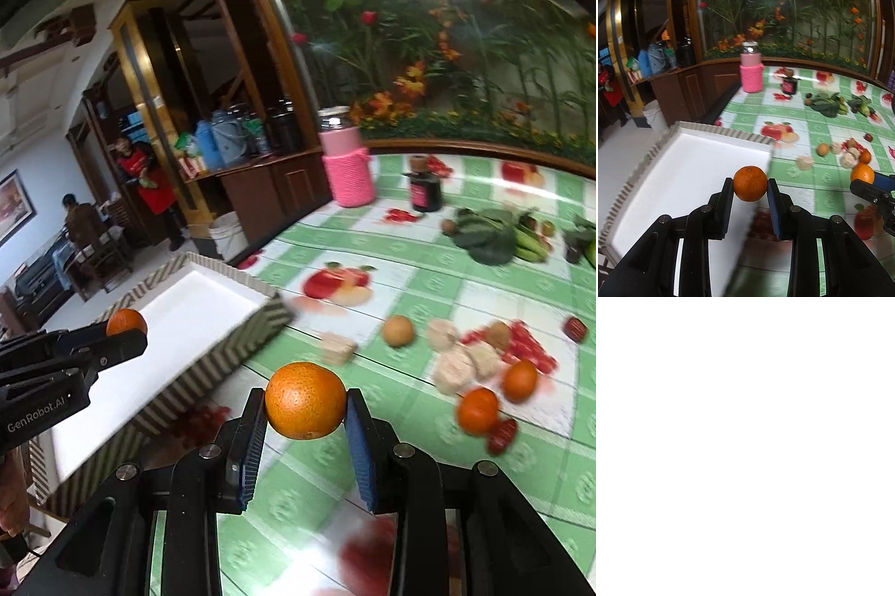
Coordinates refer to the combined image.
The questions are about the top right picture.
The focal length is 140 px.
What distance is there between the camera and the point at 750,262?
0.146 meters

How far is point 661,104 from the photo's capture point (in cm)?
137.7

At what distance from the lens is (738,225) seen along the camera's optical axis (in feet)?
0.584

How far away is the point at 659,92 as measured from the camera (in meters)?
1.259

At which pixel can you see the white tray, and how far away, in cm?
(687, 160), 26.3 cm

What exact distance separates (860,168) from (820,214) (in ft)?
0.334

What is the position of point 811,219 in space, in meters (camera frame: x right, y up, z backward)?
(0.036, -0.040, -0.066)

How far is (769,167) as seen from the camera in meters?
0.258

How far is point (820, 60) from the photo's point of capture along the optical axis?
99.4 centimetres

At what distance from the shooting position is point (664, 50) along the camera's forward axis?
1.022 metres

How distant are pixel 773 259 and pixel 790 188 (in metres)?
0.121

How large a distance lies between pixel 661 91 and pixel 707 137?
140.0 cm

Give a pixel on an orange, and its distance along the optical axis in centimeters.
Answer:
[750,184], 10.8 centimeters

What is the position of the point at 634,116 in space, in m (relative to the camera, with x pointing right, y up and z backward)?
(-1.765, 0.498, -1.656)

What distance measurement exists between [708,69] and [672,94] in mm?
460

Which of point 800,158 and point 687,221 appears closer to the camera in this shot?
point 687,221

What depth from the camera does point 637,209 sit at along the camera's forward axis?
0.592ft

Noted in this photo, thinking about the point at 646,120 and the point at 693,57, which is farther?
the point at 646,120
